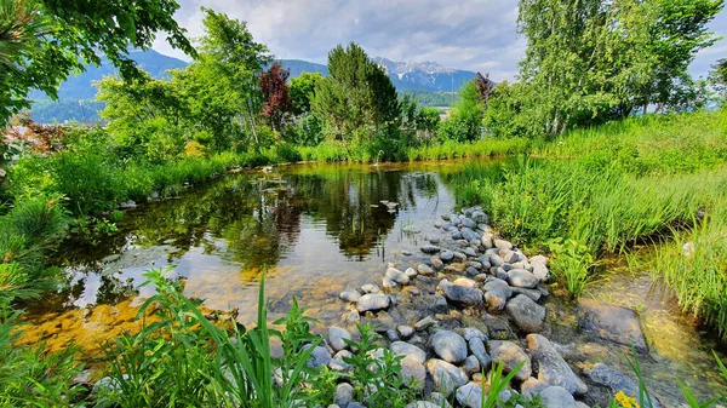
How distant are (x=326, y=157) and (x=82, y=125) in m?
11.4

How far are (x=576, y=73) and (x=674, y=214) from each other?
1335 centimetres

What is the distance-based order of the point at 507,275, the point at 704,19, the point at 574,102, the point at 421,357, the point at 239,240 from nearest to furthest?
the point at 421,357
the point at 507,275
the point at 239,240
the point at 574,102
the point at 704,19

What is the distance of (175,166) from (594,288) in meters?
10.3

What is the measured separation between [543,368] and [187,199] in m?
7.98

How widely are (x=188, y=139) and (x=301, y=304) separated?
45.5 ft

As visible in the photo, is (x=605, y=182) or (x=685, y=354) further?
(x=605, y=182)

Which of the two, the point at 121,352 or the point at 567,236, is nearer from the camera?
the point at 121,352

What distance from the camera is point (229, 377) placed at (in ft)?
4.98

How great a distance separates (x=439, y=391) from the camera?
168cm

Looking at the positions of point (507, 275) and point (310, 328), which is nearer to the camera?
point (310, 328)

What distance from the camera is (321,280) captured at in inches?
127

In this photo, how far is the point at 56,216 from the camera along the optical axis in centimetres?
203

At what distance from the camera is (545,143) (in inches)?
555

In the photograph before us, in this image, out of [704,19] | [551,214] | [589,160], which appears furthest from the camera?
[704,19]

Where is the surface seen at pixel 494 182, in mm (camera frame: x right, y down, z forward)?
(2812, -467, 6195)

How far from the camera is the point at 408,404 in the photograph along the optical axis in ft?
4.64

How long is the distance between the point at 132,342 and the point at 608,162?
23.4ft

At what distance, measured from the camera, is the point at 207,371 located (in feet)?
3.54

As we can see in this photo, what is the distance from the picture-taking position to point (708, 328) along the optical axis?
2.30 meters

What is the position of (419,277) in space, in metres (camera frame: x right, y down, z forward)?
(0.63, 0.82, 3.21)

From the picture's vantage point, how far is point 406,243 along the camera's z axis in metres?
4.32

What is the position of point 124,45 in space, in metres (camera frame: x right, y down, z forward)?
(-2.98, -1.97, 3.60)
